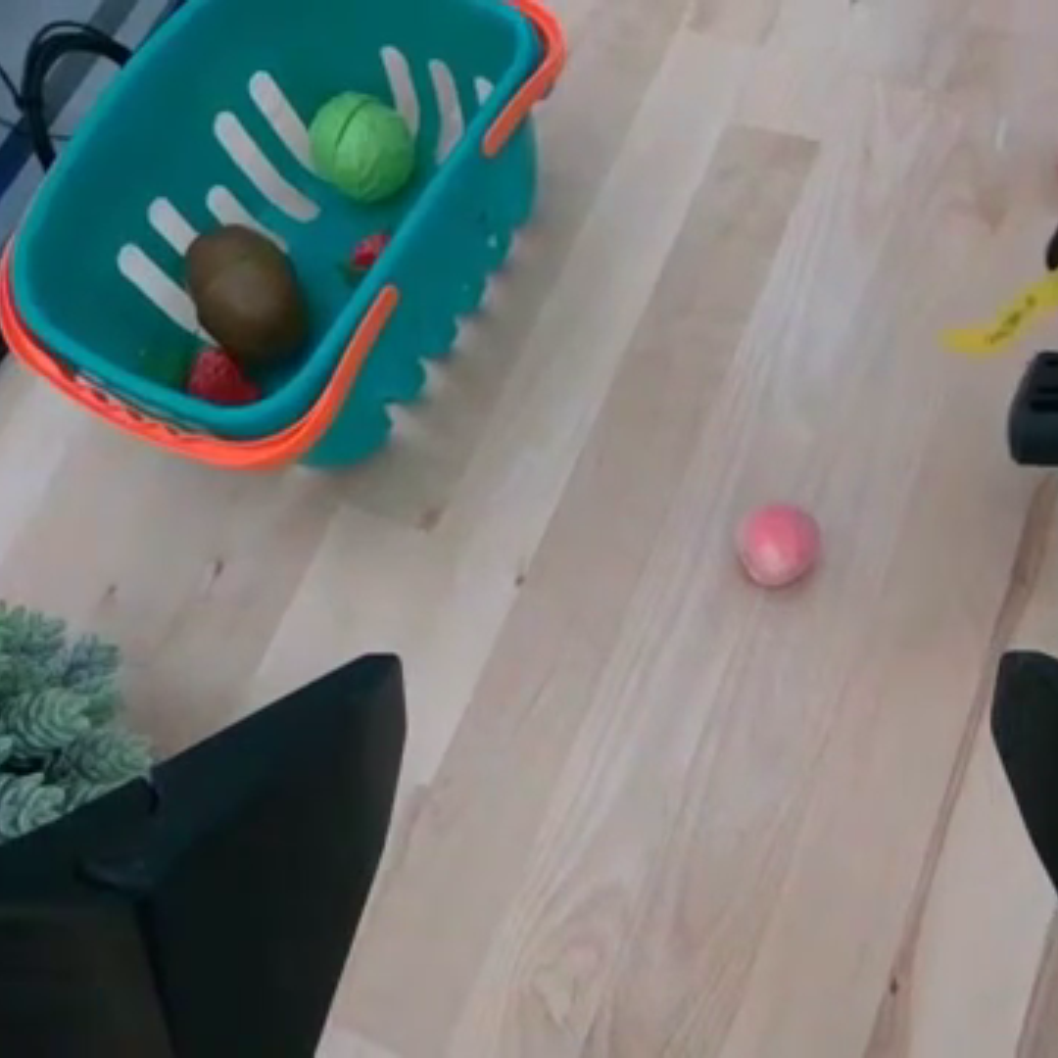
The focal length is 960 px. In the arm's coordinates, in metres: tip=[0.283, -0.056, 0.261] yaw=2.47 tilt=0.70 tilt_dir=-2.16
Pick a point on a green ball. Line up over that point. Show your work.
Green ball: pixel (360, 139)
Going straight down, the gripper lands at: (703, 832)
Offset right in the image ≈ -0.150 m
Offset up in the image ≈ 0.310 m
Image right, in the arm's axes = (cos(yaw), sin(yaw)) = (cos(2.47), sin(2.47)) = (-0.783, 0.622)
Image up, in the arm's axes = (-sin(yaw), cos(yaw)) = (-0.622, -0.783)
Move = offset right * image right + offset up * image up = -0.150 * (-0.783, 0.622) + 0.310 * (-0.622, -0.783) = (-0.075, -0.336) m
Target = tip + move = (0.283, -0.056) + (-0.075, -0.336) = (0.208, -0.392) m
Length of the move = sqrt((-0.075)^2 + (-0.336)^2) = 0.344 m
Lined up to begin with (within 0.02 m)? 0.344 >= 0.02, so no
